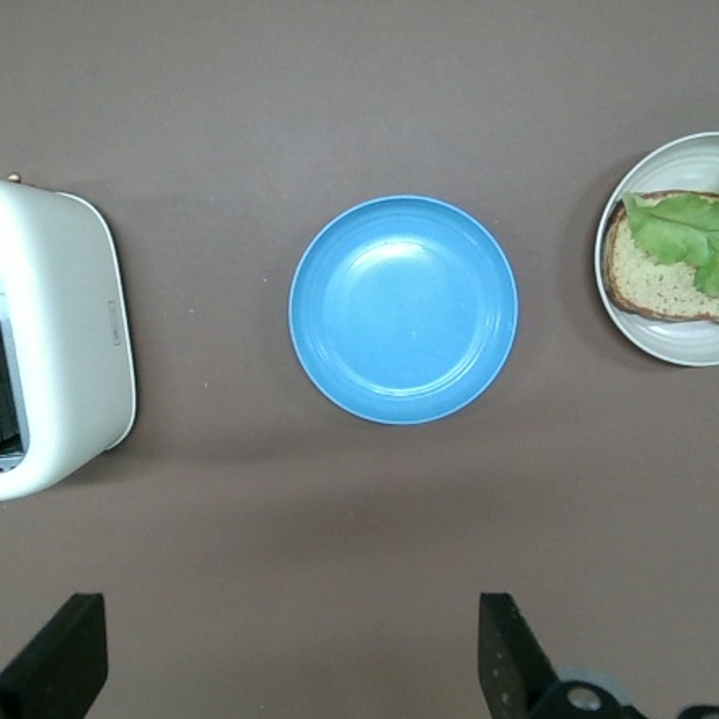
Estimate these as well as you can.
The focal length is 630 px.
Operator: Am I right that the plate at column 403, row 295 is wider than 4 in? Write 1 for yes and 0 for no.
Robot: 1
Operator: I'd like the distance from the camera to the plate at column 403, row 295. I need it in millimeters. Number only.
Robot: 564
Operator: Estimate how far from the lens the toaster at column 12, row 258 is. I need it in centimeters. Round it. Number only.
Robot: 41
